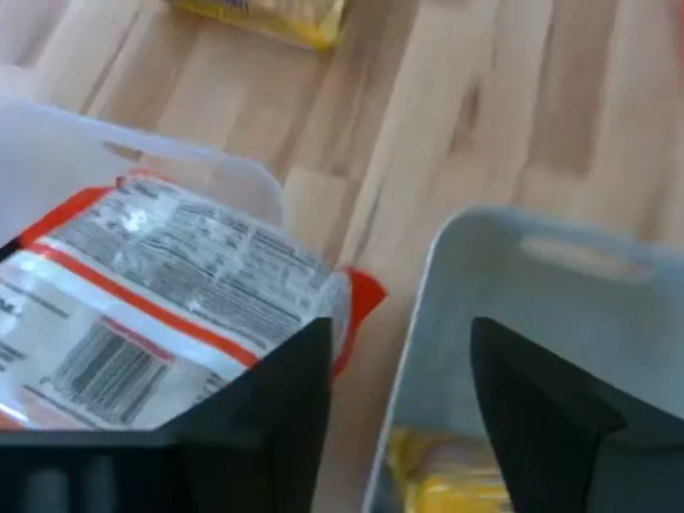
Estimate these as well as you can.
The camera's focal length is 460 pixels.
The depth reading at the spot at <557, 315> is 25.4 centimeters.
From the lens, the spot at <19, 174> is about 28.2 centimeters away.
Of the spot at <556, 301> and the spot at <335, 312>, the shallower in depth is the spot at <335, 312>.
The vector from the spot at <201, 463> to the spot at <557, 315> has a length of 25.5 centimeters.
